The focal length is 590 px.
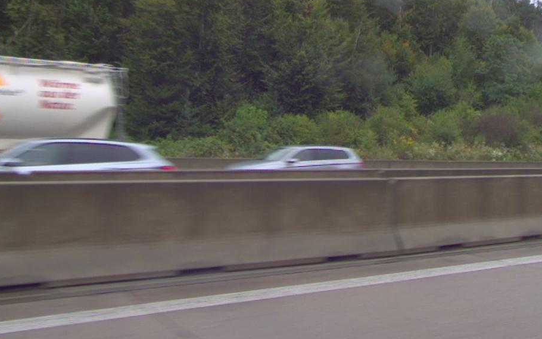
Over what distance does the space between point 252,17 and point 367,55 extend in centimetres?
1432

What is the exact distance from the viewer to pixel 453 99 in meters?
68.4

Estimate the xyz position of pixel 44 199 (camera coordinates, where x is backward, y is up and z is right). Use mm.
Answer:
(-5896, -296, -2307)

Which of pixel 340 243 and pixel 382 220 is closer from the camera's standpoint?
pixel 340 243

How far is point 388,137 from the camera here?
135ft

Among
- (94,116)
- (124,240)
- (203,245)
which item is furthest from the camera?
(94,116)

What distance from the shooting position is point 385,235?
819 centimetres

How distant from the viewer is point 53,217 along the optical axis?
234 inches

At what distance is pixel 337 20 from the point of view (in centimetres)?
5952

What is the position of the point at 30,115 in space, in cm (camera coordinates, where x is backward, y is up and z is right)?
(-1633, 146, -683)

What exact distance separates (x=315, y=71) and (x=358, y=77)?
27.3ft

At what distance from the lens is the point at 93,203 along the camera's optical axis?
242 inches

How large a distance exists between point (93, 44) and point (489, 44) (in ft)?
156

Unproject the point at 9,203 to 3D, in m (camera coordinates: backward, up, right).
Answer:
(-5.77, -0.33, -2.61)

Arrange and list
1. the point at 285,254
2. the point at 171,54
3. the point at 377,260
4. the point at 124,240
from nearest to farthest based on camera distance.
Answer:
1. the point at 124,240
2. the point at 285,254
3. the point at 377,260
4. the point at 171,54

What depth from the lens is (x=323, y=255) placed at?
764 centimetres

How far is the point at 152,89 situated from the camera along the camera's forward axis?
18.2 metres

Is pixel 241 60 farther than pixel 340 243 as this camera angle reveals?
Yes

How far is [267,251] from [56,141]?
11976 mm

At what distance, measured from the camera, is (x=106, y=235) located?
6.26 m

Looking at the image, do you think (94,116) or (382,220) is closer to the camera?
(382,220)

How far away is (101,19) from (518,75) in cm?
4984

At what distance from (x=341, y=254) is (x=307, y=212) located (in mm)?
732
